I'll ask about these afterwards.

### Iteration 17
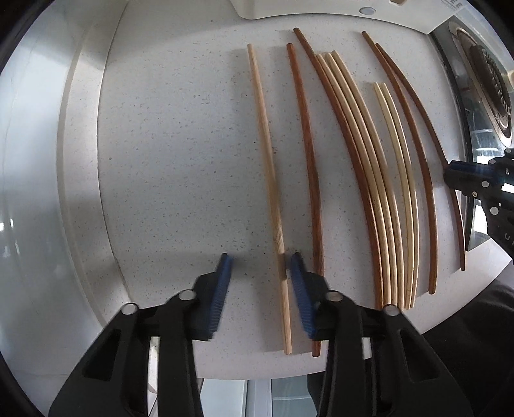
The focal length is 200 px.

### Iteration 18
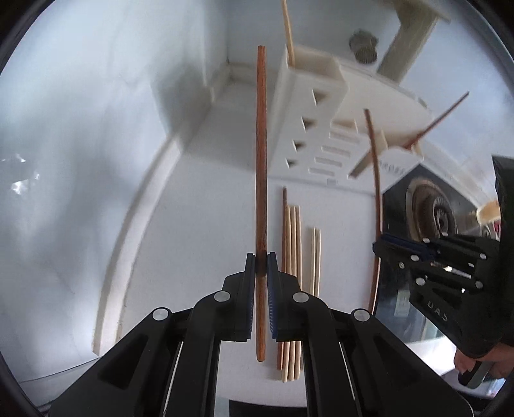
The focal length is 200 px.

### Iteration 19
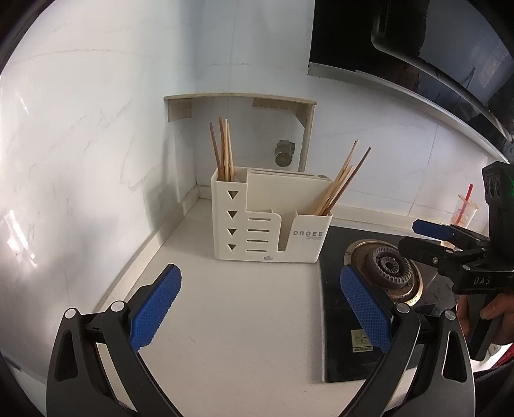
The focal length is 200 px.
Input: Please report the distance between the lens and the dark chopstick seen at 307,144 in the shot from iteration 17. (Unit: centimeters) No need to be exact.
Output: 12 cm
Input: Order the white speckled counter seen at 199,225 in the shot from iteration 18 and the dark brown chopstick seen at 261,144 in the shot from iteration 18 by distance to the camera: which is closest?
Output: the dark brown chopstick
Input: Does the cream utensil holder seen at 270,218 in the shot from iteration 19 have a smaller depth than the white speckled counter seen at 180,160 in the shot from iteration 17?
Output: no
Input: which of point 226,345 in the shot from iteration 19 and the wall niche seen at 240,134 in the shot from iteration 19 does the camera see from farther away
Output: the wall niche seen at 240,134 in the shot from iteration 19
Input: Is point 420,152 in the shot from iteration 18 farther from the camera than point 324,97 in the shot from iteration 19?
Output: no
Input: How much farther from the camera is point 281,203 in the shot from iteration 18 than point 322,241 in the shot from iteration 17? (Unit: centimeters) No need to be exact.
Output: 14 cm
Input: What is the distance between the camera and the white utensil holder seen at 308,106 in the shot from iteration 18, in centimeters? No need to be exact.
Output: 16 cm
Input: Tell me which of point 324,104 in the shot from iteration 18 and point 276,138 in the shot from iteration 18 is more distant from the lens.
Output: point 276,138 in the shot from iteration 18
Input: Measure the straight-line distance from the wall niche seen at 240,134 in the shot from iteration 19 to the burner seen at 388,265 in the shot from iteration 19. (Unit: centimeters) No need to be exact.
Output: 47 cm
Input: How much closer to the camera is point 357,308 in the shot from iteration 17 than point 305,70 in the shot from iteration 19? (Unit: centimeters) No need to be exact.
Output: 31 cm
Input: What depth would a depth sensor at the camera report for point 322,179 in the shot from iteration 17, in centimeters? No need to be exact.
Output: 12 cm
